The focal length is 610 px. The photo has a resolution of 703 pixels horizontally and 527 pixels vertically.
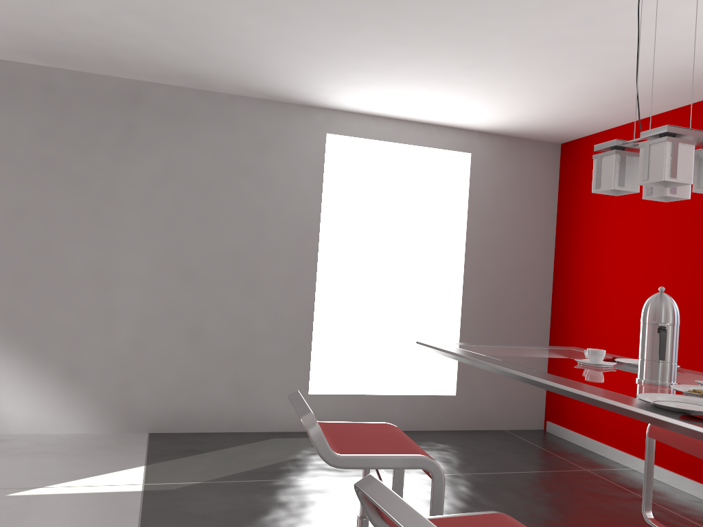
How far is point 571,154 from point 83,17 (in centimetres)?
401

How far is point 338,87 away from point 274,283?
1.57 meters

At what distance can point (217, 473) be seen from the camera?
3716 millimetres

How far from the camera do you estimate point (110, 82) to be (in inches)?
175

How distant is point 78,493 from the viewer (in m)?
3.26

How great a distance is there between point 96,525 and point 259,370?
1976 millimetres

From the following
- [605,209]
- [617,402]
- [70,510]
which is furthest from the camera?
[605,209]

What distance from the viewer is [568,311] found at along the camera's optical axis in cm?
528

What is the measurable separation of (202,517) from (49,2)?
2.80 meters

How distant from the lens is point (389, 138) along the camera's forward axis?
5.07 meters

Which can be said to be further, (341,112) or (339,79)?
(341,112)

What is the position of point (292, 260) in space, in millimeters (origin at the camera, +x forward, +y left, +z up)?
(4830, 466, 25)

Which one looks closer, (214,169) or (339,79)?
(339,79)

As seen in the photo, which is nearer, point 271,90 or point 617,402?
point 617,402

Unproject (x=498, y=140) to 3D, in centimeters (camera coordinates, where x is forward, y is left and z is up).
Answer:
(537, -130, 109)

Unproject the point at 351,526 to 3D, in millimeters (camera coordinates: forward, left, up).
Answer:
(3066, -2, -1326)

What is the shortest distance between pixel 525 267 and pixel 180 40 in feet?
11.3

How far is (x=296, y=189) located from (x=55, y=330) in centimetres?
205

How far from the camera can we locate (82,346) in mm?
4378

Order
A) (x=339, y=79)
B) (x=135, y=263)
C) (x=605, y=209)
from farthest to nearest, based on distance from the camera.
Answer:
(x=605, y=209) → (x=135, y=263) → (x=339, y=79)

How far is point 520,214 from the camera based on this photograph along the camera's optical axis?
5.43m

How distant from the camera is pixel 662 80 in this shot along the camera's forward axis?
149 inches

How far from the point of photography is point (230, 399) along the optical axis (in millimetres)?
4685
